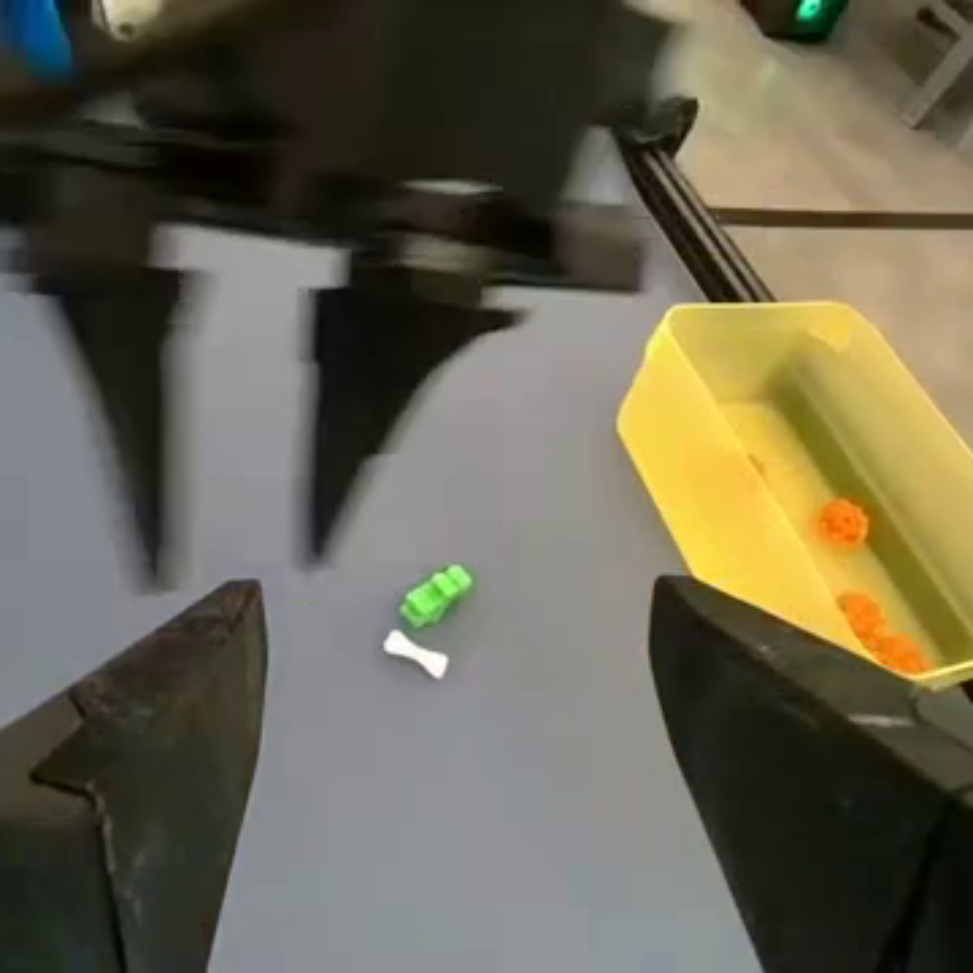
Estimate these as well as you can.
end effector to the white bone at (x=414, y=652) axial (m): 0.195
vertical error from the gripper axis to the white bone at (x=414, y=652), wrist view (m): 0.123 down
